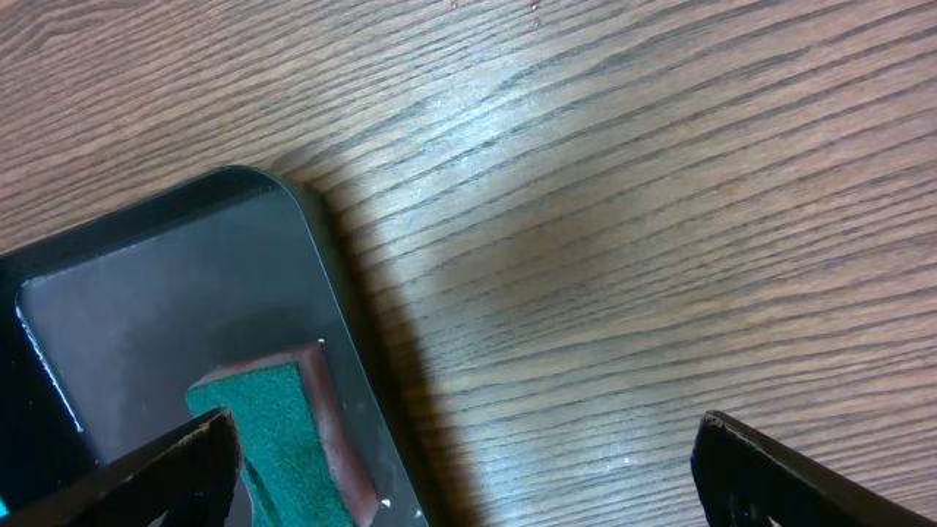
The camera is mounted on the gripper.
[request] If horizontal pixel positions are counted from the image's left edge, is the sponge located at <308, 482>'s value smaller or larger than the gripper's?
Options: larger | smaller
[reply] smaller
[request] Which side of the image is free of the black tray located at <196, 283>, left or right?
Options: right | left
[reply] right
